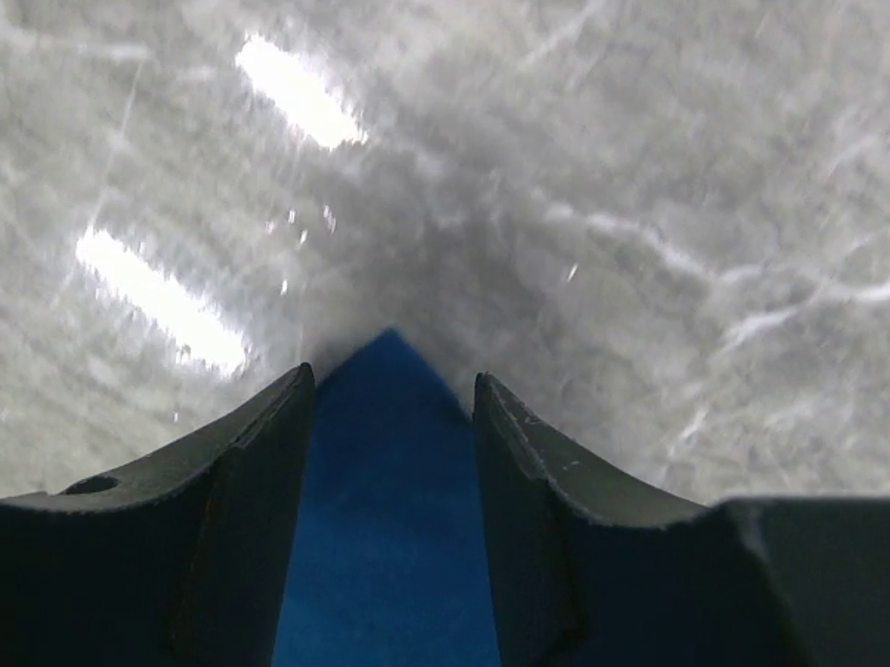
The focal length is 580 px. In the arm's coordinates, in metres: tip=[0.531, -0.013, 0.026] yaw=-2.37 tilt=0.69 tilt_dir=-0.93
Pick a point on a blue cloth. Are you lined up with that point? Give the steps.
Blue cloth: pixel (386, 581)
Spot straight below the gripper: (391, 374)
Gap right in the picture ≈ -0.001 m
Gap up in the picture ≈ -0.064 m
Picture right, in the arm's axes = (cos(yaw), sin(yaw)) = (cos(-2.37), sin(-2.37)) = (-0.717, -0.697)
Picture up, in the arm's axes = (-sin(yaw), cos(yaw)) = (0.697, -0.717)
Move = gap right × picture right + gap up × picture up = -0.001 × (-0.717, -0.697) + (-0.064) × (0.697, -0.717) = (-0.044, 0.047) m
Goal = tip + move = (0.531, -0.013) + (-0.044, 0.047) = (0.487, 0.034) m
Length of the move = √((-0.044)² + 0.047²) = 0.064 m
Lined up (within 0.02 m)? 0.064 ≥ 0.02, so no
